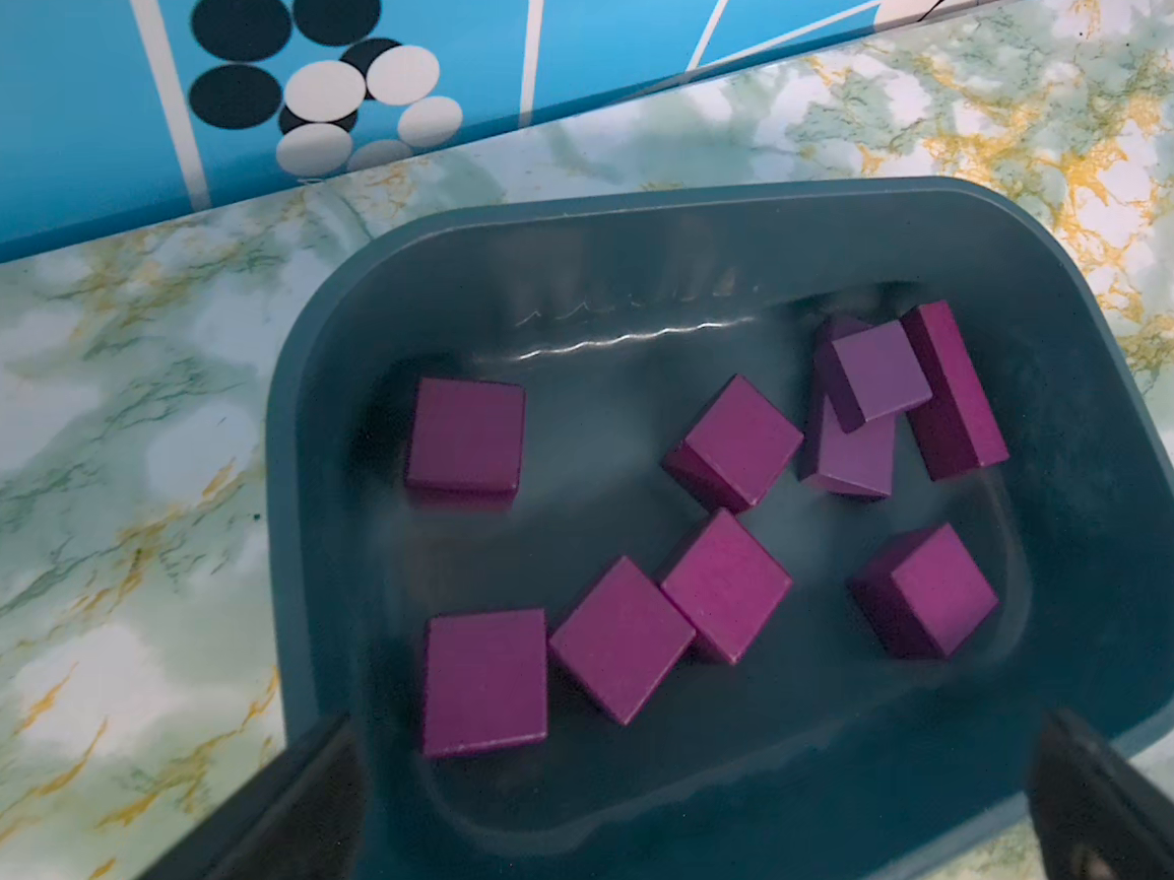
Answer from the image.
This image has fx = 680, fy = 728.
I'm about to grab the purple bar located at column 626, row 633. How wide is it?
29mm.
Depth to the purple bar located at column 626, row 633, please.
183mm.
